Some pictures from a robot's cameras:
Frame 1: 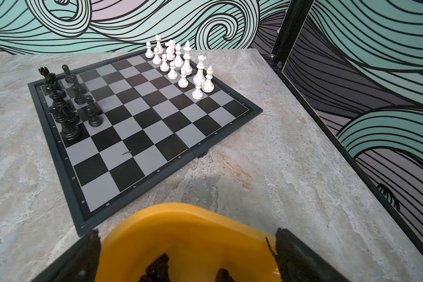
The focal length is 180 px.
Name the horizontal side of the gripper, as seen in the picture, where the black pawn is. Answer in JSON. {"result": "left"}
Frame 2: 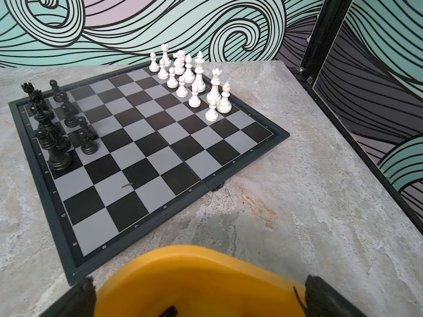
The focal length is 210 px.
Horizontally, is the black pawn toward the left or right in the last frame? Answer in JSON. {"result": "left"}
